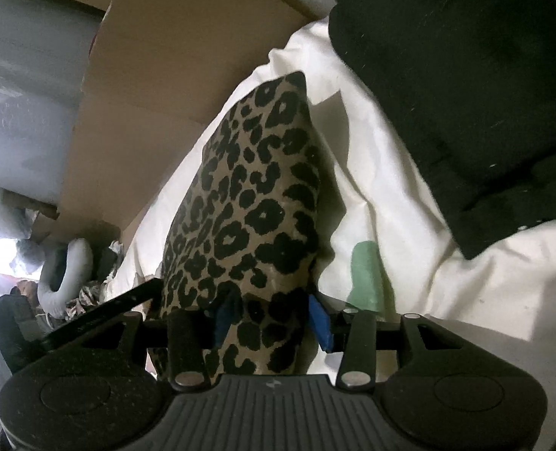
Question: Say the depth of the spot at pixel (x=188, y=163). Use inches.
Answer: about 16in

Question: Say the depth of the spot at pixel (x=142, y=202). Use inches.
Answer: about 24in

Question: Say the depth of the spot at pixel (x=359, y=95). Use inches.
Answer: about 7in

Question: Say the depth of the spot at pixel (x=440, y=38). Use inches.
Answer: about 4in

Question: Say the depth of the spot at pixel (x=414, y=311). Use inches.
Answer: about 5in

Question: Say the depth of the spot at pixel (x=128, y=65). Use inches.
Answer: about 11in

